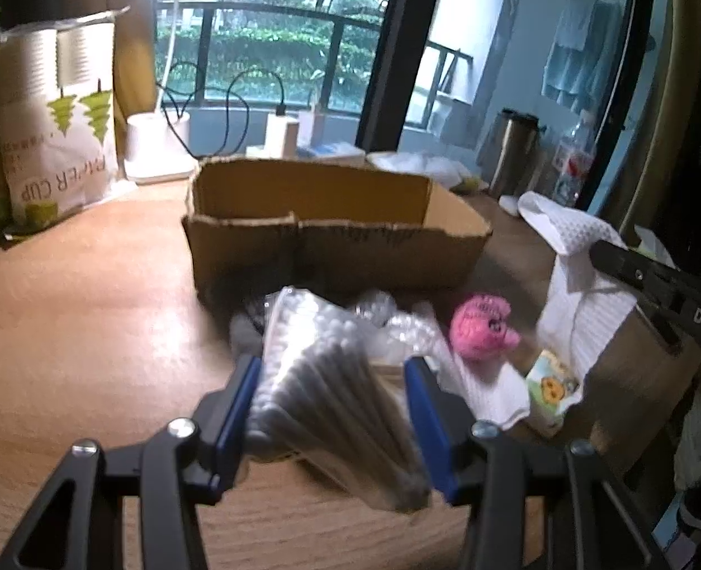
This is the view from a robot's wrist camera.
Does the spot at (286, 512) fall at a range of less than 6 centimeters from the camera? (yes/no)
No.

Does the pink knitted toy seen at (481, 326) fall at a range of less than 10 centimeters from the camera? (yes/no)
No.

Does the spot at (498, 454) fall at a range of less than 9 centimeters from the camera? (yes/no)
Yes.

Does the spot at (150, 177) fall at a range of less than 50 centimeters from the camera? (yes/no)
Yes.

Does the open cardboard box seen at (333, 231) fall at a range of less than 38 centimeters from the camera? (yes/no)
Yes.

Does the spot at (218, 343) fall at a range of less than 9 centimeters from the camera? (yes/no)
No.

